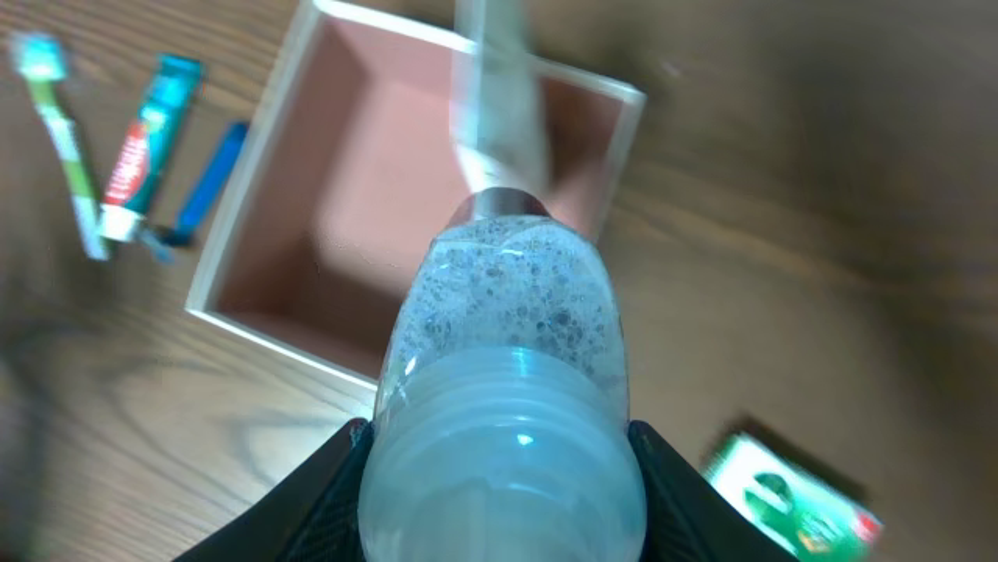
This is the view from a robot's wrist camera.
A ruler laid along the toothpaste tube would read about 5.7in.
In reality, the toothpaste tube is 1.3in wide.
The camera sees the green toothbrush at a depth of 15.6in.
